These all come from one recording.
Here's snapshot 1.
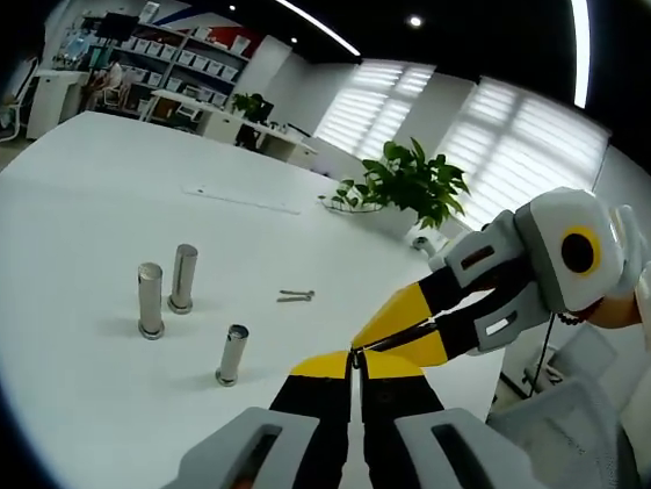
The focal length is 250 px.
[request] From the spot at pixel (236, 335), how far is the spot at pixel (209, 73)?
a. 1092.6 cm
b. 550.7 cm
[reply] b. 550.7 cm
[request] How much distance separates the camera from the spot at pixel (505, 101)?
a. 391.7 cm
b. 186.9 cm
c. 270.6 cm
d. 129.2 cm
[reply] b. 186.9 cm
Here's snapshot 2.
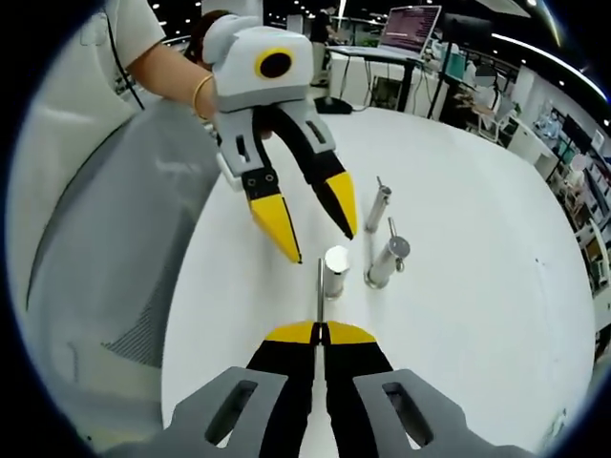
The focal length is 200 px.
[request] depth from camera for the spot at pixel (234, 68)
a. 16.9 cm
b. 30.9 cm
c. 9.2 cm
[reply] c. 9.2 cm
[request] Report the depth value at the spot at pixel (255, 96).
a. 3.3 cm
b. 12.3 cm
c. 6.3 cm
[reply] b. 12.3 cm
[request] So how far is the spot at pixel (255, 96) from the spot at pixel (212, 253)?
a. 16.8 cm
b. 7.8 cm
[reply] a. 16.8 cm
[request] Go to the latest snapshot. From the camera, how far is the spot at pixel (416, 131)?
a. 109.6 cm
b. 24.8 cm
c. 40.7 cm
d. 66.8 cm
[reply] c. 40.7 cm
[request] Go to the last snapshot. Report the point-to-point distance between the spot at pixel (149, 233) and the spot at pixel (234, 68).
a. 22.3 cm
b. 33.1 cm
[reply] a. 22.3 cm
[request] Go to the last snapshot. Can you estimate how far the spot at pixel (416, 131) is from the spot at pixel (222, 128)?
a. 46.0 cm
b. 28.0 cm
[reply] a. 46.0 cm
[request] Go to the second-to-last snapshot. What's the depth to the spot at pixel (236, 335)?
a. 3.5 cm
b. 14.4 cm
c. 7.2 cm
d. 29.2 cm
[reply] b. 14.4 cm
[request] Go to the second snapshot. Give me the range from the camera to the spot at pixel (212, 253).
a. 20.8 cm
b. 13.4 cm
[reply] a. 20.8 cm
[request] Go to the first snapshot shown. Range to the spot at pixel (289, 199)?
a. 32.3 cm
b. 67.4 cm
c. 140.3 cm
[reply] b. 67.4 cm
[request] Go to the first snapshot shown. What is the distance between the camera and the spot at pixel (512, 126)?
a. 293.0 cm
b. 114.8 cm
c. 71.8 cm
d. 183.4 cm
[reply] d. 183.4 cm
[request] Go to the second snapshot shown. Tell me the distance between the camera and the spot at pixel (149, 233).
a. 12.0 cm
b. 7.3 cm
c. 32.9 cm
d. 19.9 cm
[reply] d. 19.9 cm
